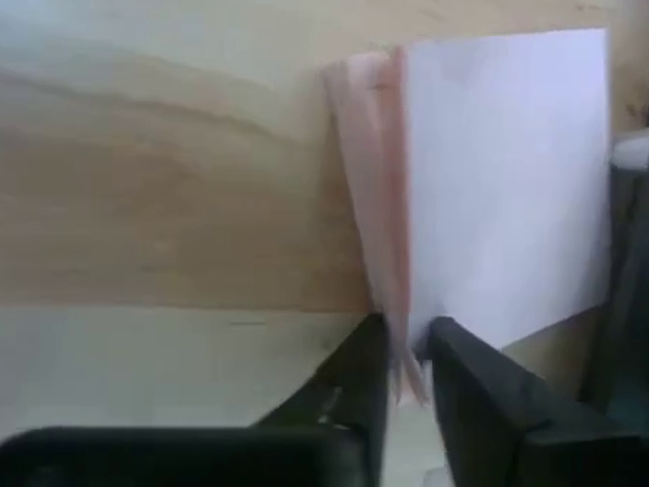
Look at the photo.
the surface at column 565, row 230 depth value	11.6cm.
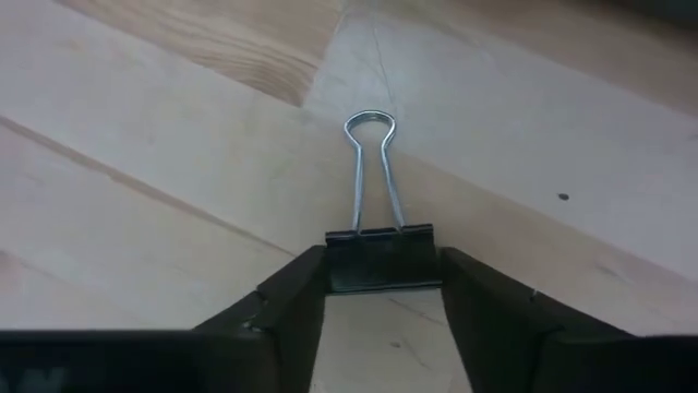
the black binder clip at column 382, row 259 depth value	10.6cm.
